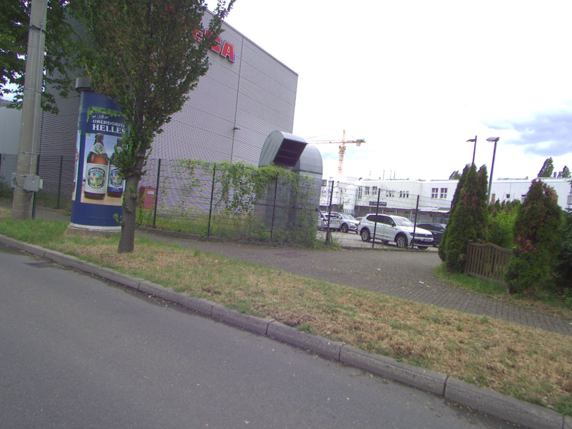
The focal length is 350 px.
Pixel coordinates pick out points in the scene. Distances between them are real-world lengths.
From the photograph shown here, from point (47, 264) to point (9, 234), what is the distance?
290 centimetres

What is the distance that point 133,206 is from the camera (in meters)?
7.69

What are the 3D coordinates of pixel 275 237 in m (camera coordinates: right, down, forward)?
(-0.38, 0.87, 13.82)

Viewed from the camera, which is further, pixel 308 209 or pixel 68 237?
pixel 308 209

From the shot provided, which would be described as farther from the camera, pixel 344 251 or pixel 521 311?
pixel 344 251

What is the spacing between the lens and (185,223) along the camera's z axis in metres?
13.9

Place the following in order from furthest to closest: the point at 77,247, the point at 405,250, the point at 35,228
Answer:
1. the point at 405,250
2. the point at 35,228
3. the point at 77,247

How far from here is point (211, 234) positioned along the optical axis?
13.0 meters

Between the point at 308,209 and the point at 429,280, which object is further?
the point at 308,209

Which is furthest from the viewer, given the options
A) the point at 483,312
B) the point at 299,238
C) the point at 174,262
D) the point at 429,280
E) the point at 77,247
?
the point at 299,238

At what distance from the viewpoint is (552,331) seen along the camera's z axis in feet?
18.3

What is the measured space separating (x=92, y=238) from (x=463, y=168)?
1136 cm

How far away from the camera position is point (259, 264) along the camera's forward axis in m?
8.10

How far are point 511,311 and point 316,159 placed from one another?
997cm

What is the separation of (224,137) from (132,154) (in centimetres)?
1715

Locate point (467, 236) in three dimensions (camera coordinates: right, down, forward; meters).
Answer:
(5.40, 0.63, 10.23)

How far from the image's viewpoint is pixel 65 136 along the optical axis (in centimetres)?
2369

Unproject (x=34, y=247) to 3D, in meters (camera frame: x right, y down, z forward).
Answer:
(-5.90, 0.76, 8.55)

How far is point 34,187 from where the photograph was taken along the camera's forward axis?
11.9 meters

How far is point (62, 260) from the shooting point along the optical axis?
7.67m

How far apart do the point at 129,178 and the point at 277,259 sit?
15.1 ft

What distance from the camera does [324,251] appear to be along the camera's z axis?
13597 mm

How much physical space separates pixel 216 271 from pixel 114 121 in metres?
5.52
